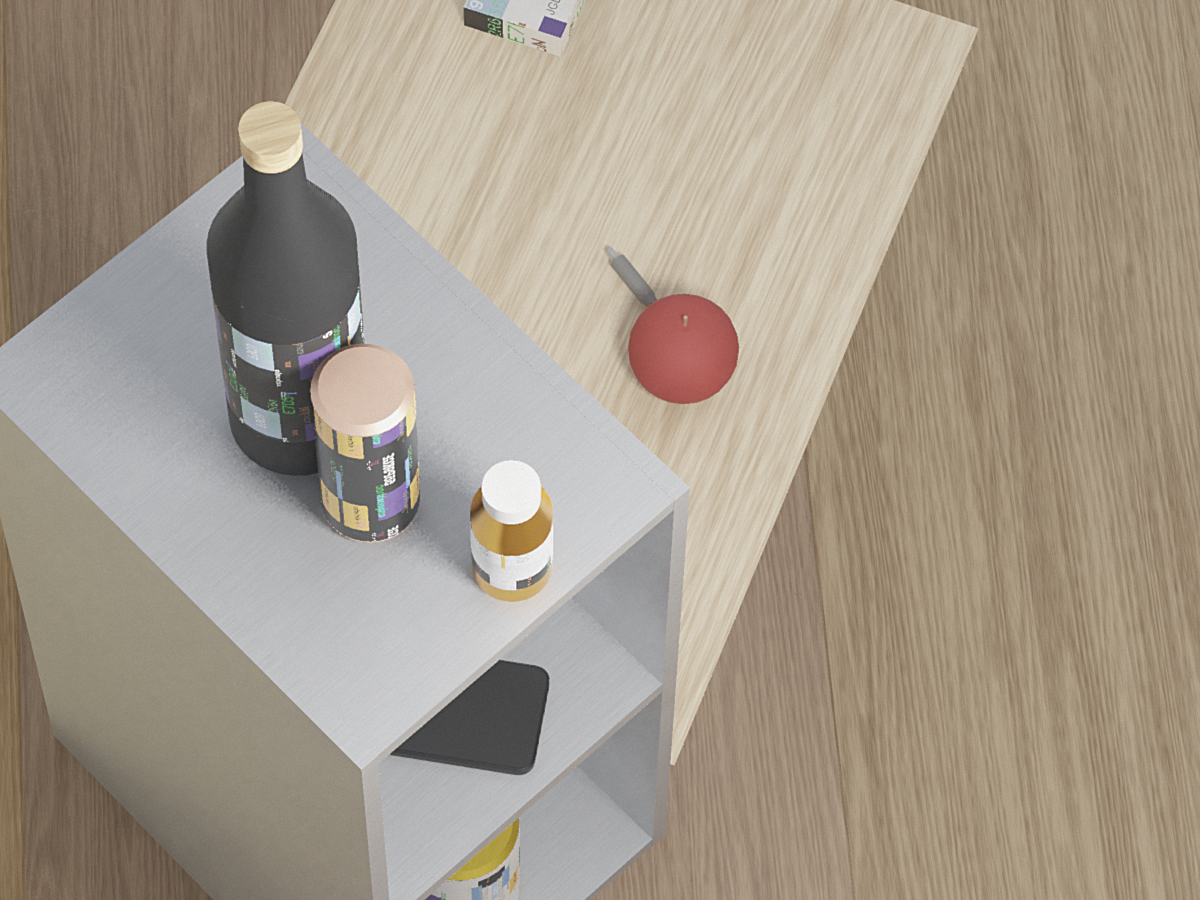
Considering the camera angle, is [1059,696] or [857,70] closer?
[857,70]

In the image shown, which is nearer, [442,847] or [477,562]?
[477,562]

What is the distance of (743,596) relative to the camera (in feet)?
9.652

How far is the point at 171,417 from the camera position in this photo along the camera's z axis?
7.981ft

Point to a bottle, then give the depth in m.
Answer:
[280,291], 2.243 m

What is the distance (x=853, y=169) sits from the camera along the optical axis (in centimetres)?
308.7

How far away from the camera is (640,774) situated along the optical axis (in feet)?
9.128

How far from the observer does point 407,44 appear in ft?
10.261

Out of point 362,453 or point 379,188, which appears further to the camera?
point 379,188

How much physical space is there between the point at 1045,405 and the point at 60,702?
3.823 ft

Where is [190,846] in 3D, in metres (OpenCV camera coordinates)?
(-0.254, 0.246, 2.791)

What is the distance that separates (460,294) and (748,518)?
54.5 cm

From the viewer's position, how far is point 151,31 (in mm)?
3131

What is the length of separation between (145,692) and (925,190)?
1361 mm

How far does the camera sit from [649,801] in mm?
2805

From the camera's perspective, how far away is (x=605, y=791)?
2.863 metres

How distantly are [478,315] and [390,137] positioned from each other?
0.652 metres

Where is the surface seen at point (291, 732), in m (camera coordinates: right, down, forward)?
(-0.165, 0.151, 2.405)
